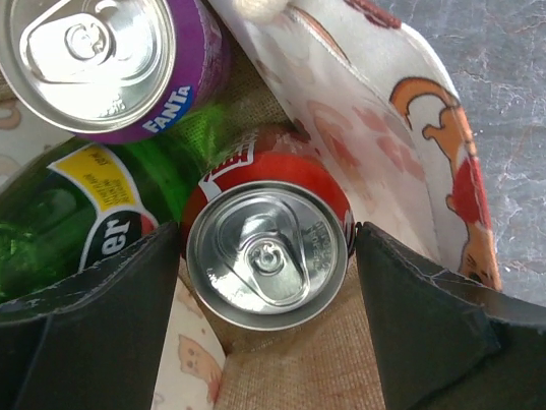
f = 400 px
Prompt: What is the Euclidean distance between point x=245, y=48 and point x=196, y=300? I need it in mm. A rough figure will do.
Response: 160 mm.

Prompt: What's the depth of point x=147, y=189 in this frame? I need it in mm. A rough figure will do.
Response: 145 mm.

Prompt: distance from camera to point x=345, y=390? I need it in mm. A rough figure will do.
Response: 169 mm.

